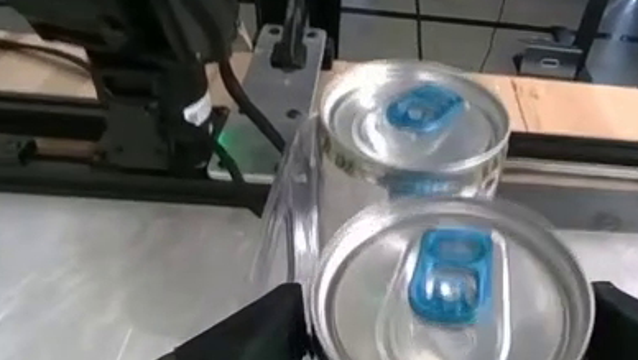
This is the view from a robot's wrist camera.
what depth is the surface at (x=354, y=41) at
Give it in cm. Approximately 246.2 cm.
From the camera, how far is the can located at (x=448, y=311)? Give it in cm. Approximately 9.0 cm.
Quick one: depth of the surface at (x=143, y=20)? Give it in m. Approximately 0.245 m.
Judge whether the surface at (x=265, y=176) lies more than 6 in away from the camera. Yep.
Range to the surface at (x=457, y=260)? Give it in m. Approximately 0.099 m.
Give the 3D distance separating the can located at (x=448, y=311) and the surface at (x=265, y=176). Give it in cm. Approximately 22.9 cm.
